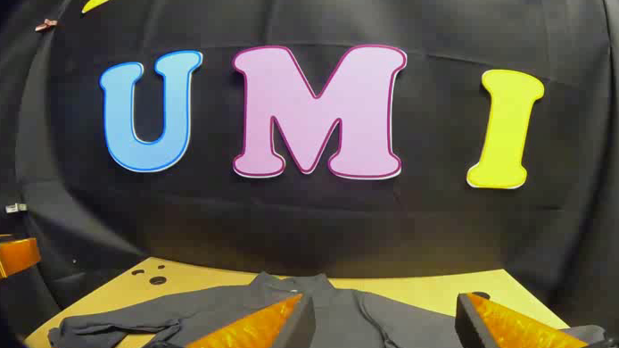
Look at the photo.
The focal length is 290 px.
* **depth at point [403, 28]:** 56.5 centimetres
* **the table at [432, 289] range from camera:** 64.5 centimetres
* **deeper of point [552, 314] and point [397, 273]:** Point [397, 273]
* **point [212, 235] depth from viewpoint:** 74.2 centimetres
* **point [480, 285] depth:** 62.9 centimetres
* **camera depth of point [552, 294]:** 68.0 centimetres
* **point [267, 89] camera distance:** 60.9 centimetres
